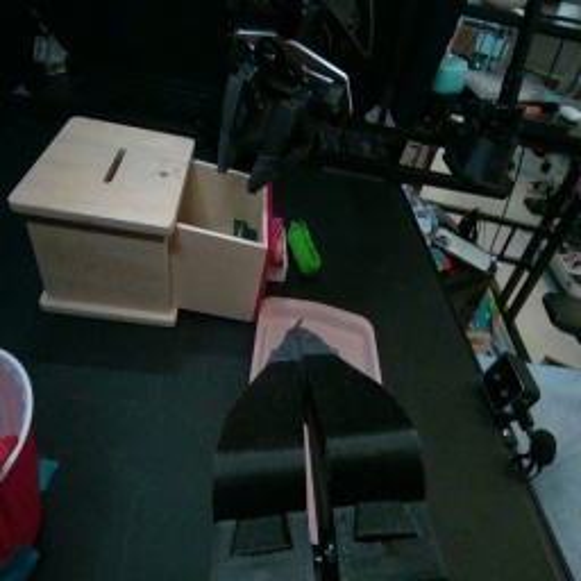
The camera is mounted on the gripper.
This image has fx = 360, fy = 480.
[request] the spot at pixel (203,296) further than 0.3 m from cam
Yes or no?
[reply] Yes
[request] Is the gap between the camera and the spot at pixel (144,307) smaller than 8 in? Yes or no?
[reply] No
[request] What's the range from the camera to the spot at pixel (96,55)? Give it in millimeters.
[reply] Approximately 724 mm
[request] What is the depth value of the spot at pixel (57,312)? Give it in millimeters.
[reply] Approximately 382 mm
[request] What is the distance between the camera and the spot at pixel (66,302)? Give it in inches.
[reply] Approximately 15.1 in
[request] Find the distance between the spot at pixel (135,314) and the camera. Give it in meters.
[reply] Approximately 0.394 m
